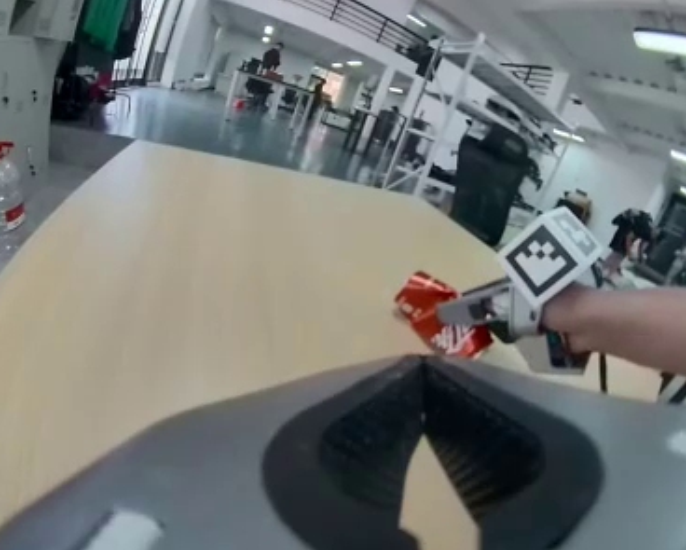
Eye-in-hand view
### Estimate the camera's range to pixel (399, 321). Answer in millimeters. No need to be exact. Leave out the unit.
421

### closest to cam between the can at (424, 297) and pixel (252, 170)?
can at (424, 297)

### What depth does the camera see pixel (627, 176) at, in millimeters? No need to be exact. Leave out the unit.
3033

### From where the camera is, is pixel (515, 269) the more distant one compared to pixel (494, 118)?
no

